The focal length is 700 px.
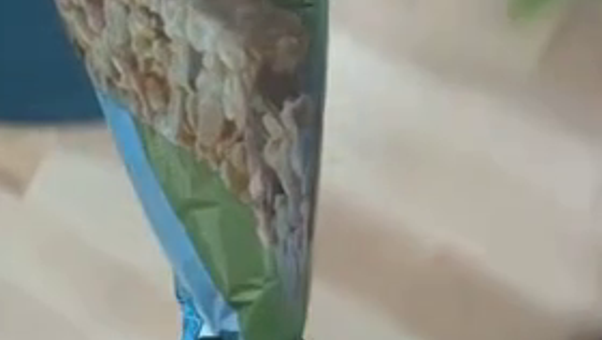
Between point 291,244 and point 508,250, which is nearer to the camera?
point 291,244

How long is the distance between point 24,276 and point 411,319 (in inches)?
7.80

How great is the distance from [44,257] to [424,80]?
0.692 ft

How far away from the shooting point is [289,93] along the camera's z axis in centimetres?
9.2

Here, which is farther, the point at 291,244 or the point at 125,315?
the point at 125,315

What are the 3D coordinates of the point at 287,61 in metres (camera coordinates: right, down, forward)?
(-0.002, -0.014, 0.093)

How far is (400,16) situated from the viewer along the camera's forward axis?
1.188 feet

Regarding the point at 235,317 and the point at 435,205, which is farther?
the point at 435,205

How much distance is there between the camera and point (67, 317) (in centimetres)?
34.6

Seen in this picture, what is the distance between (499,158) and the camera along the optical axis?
352 millimetres

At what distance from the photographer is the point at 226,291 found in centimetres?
9.0

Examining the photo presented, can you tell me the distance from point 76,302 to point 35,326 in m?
0.026

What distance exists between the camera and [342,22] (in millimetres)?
363

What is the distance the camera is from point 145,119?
0.089 meters

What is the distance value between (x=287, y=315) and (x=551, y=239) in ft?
0.920

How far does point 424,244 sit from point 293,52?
26.5 cm

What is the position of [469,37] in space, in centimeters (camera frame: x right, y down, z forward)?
(7.8, -6.2, 36.0)

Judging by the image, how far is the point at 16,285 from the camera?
349 mm

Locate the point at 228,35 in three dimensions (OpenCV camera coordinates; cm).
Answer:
(-0.9, -1.7, 9.0)

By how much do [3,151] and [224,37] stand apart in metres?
0.307

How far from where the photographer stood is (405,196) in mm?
350
